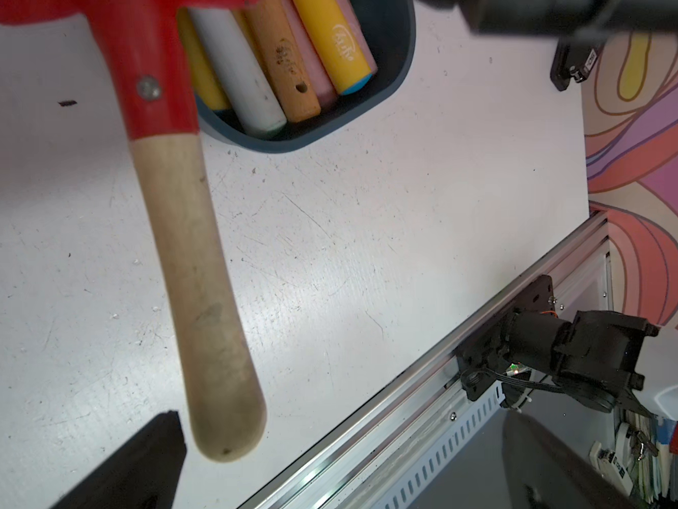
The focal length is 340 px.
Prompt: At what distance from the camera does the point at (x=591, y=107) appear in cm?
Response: 54 centimetres.

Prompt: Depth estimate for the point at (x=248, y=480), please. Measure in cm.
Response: 27 centimetres.

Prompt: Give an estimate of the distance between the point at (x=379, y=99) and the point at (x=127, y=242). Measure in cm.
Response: 18 centimetres.

